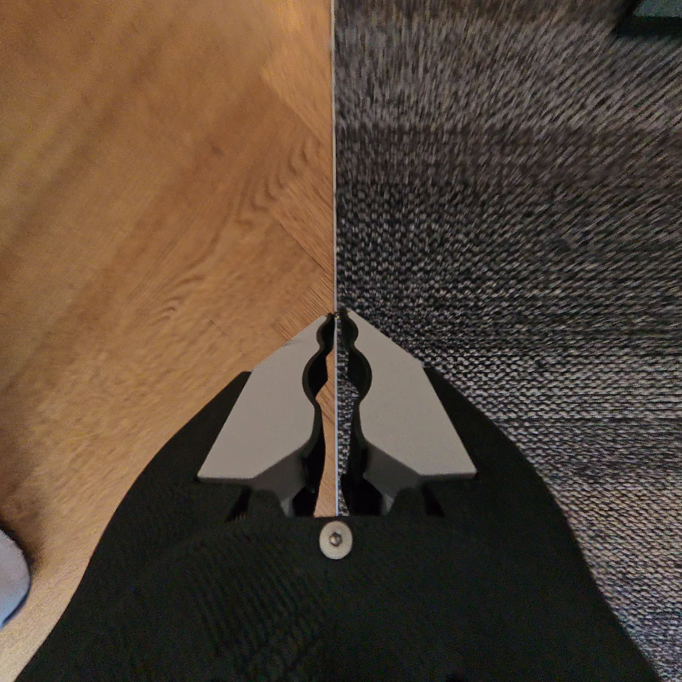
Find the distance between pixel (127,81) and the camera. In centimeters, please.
20.6 centimeters
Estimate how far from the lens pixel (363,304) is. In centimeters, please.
23.9 centimeters
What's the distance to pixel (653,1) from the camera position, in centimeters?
20.0 centimeters
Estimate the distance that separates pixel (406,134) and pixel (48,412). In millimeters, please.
383 millimeters
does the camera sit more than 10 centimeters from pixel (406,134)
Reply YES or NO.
YES
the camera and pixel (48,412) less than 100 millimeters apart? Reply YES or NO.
NO
